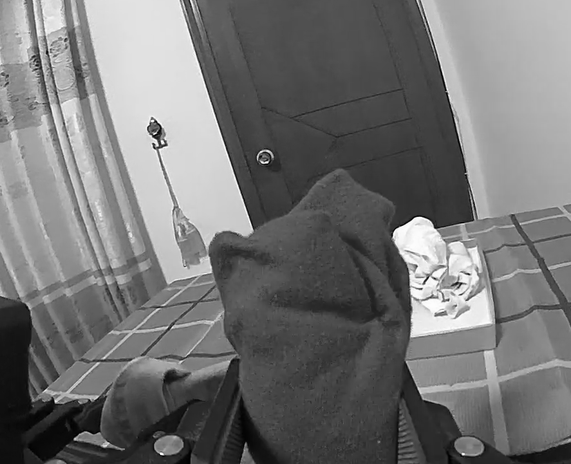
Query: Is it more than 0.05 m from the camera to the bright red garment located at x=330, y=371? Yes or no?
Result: Yes.
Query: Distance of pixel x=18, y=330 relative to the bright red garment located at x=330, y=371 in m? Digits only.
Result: 0.1
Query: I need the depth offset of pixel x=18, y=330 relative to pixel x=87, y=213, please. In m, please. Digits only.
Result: -1.3
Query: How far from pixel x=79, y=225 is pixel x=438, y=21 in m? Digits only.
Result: 1.6
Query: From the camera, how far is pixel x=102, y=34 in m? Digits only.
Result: 1.4
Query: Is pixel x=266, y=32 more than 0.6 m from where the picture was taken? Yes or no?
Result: Yes.
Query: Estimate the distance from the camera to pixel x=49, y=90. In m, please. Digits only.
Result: 1.3
